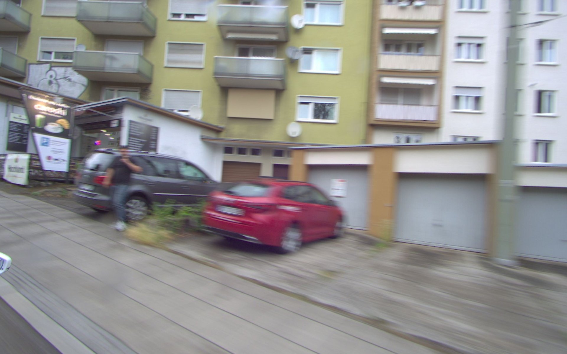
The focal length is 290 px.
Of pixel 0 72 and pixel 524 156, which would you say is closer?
pixel 524 156

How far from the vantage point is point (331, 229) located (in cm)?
748

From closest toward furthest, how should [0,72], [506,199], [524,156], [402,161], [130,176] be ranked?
[130,176] → [506,199] → [402,161] → [524,156] → [0,72]

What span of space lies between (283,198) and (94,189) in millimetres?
4353

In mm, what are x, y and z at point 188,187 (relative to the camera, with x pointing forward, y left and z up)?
(8076, 2679, -77)

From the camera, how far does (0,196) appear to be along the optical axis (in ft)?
26.8

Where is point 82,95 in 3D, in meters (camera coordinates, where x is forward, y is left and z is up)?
(17.65, 12.23, 5.22)

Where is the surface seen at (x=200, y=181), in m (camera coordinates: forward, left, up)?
(8.49, 2.45, 0.09)

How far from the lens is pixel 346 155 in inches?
395

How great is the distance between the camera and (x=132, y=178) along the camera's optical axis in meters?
6.31

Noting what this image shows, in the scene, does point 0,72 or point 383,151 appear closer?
point 383,151

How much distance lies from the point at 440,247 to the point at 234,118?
12.7 meters

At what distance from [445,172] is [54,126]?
12.7 m

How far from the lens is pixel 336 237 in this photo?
8.02m

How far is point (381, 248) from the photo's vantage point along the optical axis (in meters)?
7.38

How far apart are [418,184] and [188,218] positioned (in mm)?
6854

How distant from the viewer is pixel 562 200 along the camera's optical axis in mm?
8627

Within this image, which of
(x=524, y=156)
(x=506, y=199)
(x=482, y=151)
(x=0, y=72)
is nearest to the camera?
(x=506, y=199)

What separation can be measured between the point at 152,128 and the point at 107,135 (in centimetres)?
698

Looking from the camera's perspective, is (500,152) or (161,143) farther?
(161,143)

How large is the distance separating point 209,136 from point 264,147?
317 centimetres

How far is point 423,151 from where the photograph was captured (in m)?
8.80

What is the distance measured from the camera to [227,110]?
56.1ft
